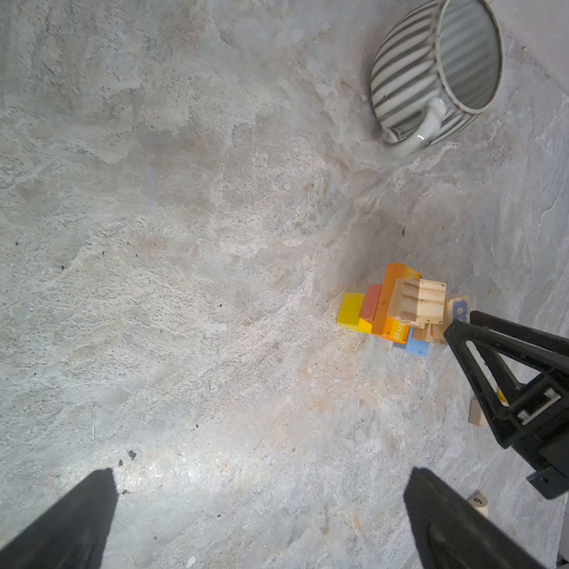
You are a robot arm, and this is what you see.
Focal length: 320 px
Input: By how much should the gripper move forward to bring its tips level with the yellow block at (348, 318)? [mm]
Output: about 197 mm
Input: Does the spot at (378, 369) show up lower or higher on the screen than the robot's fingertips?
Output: higher
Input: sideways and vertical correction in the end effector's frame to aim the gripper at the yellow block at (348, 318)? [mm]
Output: right 84 mm, down 58 mm
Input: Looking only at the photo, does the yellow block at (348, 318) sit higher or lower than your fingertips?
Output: higher
